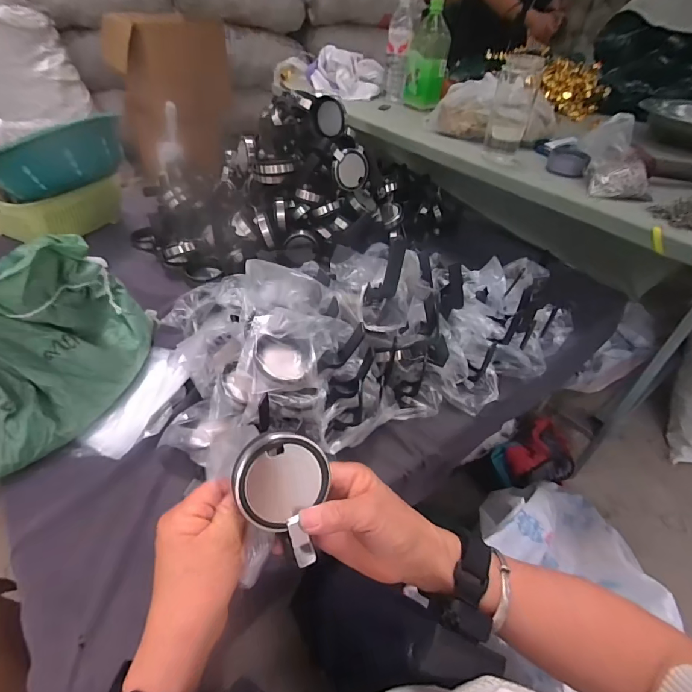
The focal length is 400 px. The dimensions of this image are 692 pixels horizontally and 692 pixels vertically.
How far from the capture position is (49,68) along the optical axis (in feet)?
5.652

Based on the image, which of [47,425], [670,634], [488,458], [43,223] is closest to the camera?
[670,634]

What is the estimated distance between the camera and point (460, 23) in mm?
1517

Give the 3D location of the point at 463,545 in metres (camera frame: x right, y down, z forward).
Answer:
(0.094, 0.160, 0.323)

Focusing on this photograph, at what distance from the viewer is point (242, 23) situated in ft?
7.542

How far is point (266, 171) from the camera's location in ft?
2.275

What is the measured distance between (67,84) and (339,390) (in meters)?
2.141

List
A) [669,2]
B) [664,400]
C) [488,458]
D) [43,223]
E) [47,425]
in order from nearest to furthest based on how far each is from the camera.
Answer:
[47,425] < [43,223] < [488,458] < [664,400] < [669,2]

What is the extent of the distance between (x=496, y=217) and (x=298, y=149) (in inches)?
22.66

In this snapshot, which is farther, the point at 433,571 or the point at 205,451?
the point at 205,451

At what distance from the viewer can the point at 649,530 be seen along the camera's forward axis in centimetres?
104.1

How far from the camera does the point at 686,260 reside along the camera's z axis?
0.548m

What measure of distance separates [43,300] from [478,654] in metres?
0.511

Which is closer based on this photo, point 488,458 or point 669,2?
point 488,458

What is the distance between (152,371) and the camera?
22.27 inches

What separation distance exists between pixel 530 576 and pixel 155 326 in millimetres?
579

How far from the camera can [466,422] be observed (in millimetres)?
553

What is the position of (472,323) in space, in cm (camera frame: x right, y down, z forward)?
(18.0, -3.1, 57.5)

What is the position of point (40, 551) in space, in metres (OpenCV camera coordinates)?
(-0.297, 0.200, 0.391)

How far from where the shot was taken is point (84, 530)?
40.8 cm

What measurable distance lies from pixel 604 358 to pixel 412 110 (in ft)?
2.808

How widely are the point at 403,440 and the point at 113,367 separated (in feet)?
1.226

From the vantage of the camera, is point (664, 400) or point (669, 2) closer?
point (664, 400)
